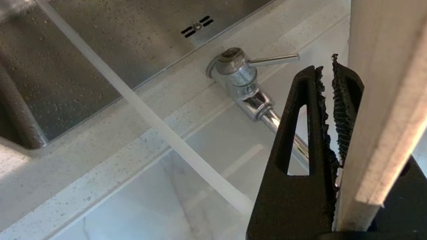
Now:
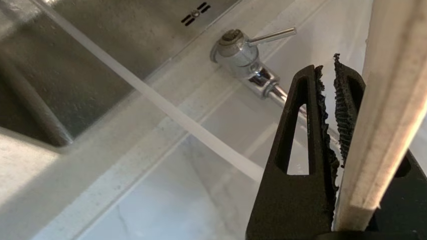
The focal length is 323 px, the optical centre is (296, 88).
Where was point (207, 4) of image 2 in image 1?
[210, 18]
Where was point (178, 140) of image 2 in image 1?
[160, 154]
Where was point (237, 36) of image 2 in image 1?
[236, 54]
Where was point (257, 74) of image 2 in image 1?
[253, 95]
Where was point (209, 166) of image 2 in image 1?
[190, 186]
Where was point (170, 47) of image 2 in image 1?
[166, 56]
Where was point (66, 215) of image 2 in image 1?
[25, 224]
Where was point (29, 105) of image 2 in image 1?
[5, 100]
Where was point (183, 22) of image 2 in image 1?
[183, 34]
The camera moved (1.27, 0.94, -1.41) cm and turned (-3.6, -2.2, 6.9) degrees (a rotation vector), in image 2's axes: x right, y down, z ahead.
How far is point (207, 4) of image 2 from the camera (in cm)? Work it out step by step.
In image 1: (210, 18)
Lens distortion: small
Corrected for the turn = (210, 18) rotated by (3.6, 2.2, -6.9) degrees = (213, 8)
Disparity in x = 213 - 207 = 6 px, too small to triangulate
Depth by eye: about 52.3 cm
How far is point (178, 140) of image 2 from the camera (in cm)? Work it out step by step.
In image 1: (160, 154)
Lens distortion: small
Corrected for the turn = (160, 154) rotated by (3.6, 2.2, -6.9) degrees = (183, 147)
Disparity in y = 147 - 140 = 7 px, too small to triangulate
Depth by eye: about 52.5 cm
